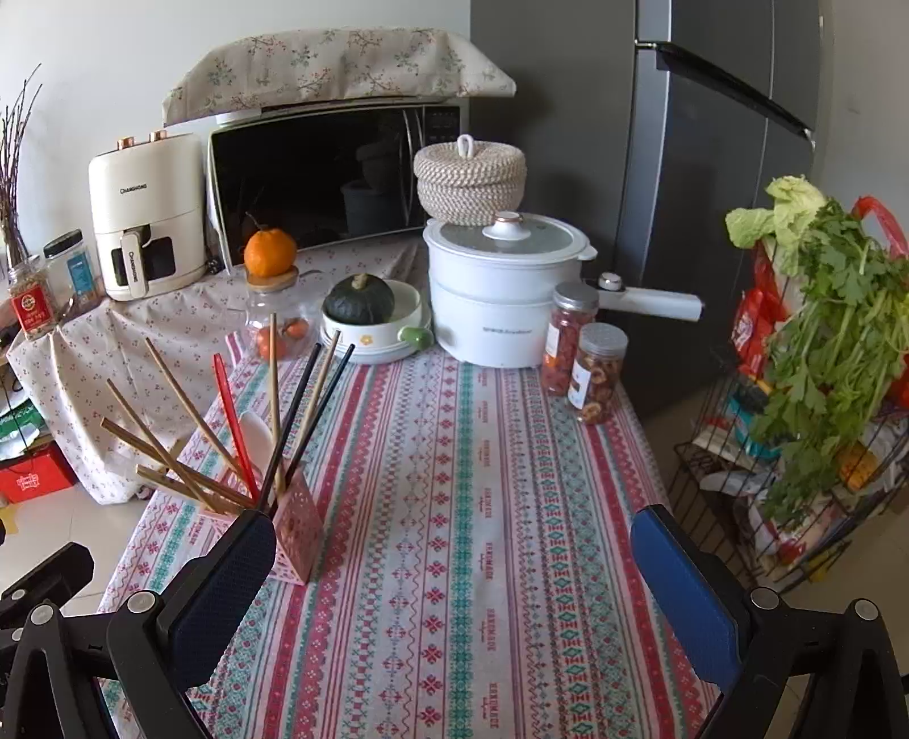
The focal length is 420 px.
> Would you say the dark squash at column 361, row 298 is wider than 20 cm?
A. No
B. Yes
A. No
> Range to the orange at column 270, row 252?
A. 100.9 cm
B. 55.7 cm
B. 55.7 cm
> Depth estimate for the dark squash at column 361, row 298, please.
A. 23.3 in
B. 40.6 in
A. 23.3 in
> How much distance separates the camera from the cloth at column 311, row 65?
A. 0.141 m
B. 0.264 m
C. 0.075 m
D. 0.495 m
D. 0.495 m
